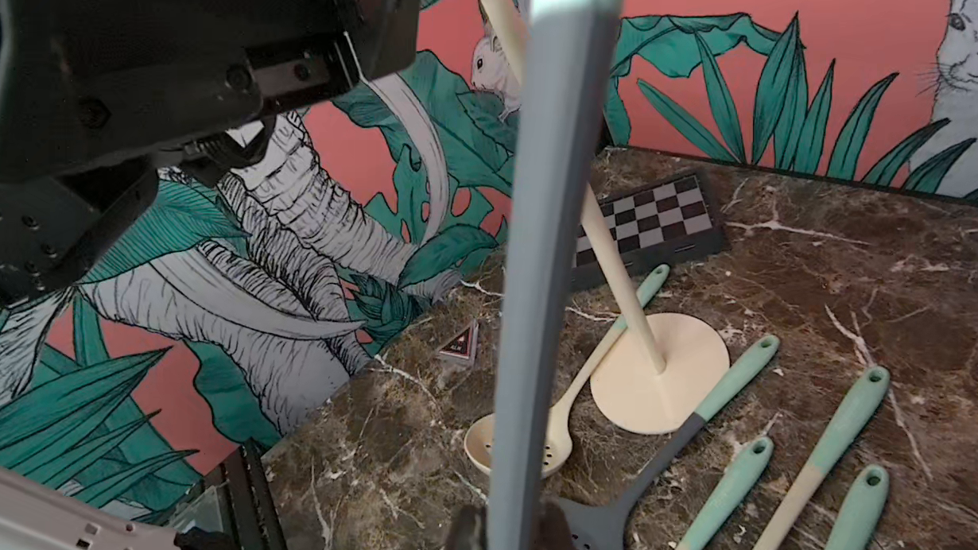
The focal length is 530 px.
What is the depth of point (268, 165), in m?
0.685
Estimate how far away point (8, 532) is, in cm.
35.0
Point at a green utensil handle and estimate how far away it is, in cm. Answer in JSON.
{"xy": [754, 360], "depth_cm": 49.3}
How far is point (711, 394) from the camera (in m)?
0.483
